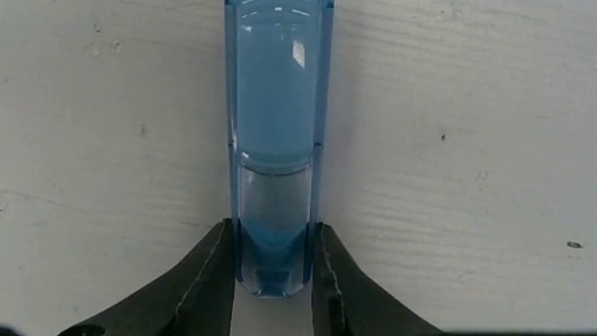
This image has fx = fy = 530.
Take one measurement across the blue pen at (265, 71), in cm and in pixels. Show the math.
Real size ≈ 2.6 cm
Endpoints: (227, 71), (328, 71)
Apparent size = 328 − 227 = 101 px
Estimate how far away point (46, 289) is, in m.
0.15
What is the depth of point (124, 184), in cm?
14.7
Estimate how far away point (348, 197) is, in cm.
14.9
